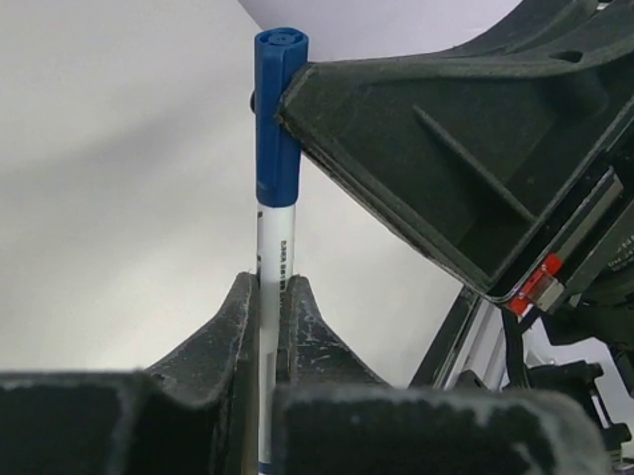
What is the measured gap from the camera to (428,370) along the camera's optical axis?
0.540 m

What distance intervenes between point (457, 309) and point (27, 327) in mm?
480

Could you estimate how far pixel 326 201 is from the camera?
58.0 cm

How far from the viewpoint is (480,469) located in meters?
0.032

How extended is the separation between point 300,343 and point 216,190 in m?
0.392

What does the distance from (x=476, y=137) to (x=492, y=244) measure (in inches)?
1.18

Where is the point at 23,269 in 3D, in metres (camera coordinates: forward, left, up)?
(0.322, 0.186, -0.020)

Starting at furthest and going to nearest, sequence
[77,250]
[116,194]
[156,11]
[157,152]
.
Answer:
[156,11], [157,152], [116,194], [77,250]

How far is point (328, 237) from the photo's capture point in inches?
21.57

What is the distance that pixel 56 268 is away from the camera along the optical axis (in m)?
0.337

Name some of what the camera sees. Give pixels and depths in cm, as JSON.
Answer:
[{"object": "blue cap", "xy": [279, 104], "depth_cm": 11.8}, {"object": "blue pen", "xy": [272, 244], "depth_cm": 13.5}]

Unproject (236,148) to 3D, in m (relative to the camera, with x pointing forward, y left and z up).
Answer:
(0.525, 0.082, 0.090)

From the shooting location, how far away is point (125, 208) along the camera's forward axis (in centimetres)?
39.9

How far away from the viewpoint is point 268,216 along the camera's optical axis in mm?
133

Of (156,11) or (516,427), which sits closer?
(516,427)

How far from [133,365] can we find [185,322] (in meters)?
0.053

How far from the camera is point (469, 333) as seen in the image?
62.2 cm

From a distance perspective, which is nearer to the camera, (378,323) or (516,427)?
(516,427)
